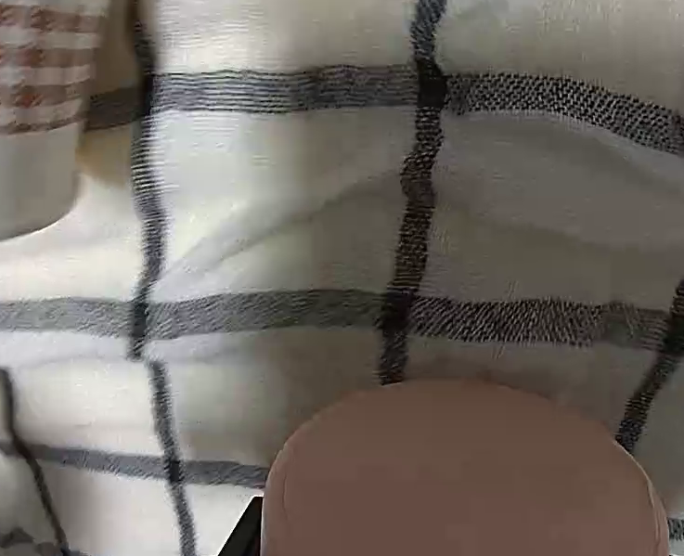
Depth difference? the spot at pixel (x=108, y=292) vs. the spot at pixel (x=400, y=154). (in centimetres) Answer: 2.2
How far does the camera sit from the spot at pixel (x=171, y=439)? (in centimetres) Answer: 10.4
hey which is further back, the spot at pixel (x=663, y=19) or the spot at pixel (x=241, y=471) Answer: spot at pixel (x=241, y=471)
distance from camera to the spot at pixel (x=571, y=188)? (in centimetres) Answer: 6.7
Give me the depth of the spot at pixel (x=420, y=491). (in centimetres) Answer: 7.0
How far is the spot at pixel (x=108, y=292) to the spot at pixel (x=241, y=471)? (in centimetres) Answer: 4.1
